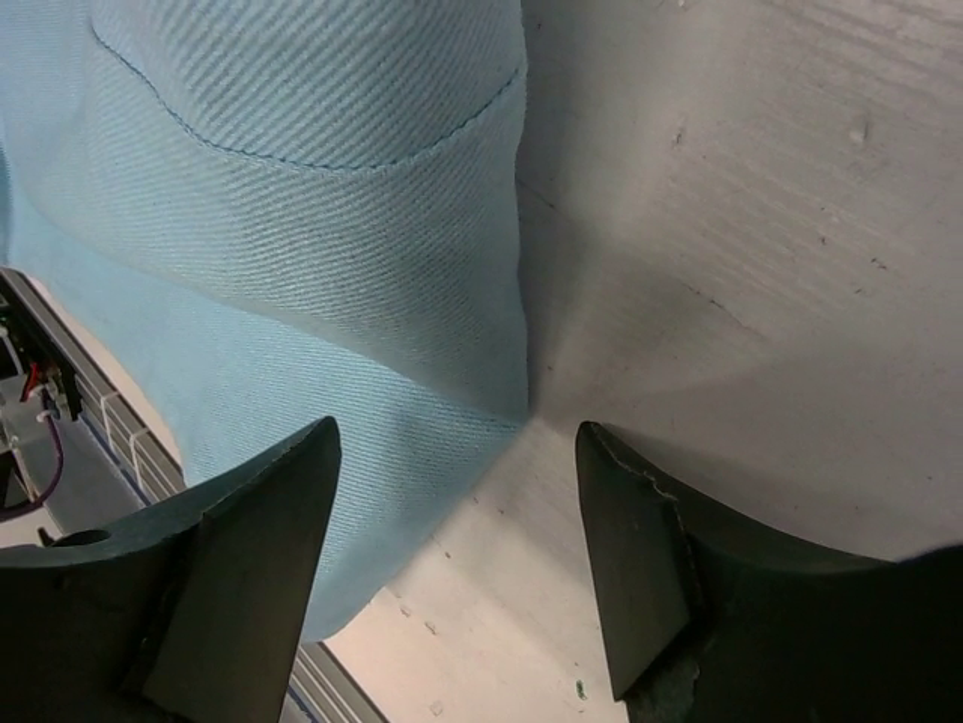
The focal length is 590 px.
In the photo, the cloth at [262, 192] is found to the left of the gripper.
